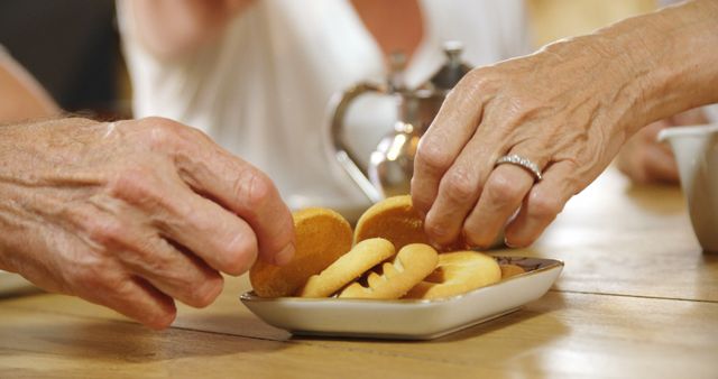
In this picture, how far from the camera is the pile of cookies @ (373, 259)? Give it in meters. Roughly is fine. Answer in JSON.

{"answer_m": 0.68}

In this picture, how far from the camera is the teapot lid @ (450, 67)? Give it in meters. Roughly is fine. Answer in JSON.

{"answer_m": 0.95}

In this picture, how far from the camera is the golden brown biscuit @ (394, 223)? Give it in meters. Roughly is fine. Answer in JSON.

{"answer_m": 0.77}

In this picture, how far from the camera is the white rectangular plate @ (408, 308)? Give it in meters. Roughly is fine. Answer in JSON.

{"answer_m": 0.66}

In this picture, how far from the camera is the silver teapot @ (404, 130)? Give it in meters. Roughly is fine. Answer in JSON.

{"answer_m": 0.97}

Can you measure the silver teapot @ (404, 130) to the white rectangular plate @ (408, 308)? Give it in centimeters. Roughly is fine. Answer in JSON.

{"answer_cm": 32}

